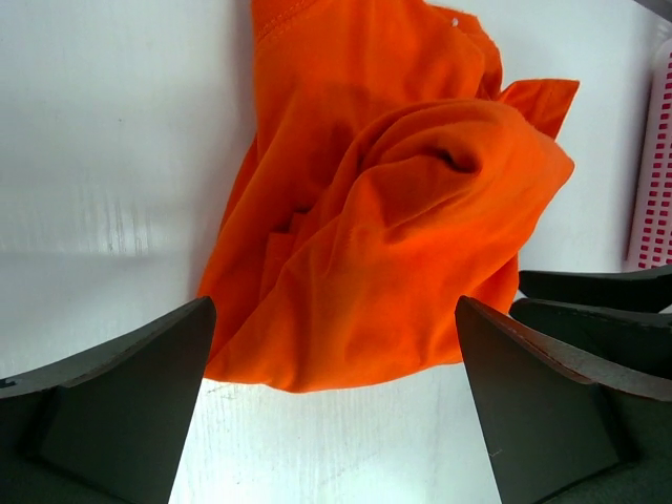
Which is further off, the point at (402, 80) or the point at (452, 164)? the point at (402, 80)
For this image, determine the depth of the point at (396, 139). 174 millimetres
Does the point at (249, 87) lie farther from the camera than the point at (142, 105)? yes
How much distance separates the camera from the point at (65, 139)? 141 millimetres
Q: distance between the point at (65, 139) and the point at (402, 80)? 150 millimetres
Is the point at (349, 196) more distant from the camera than 400 millimetres? no
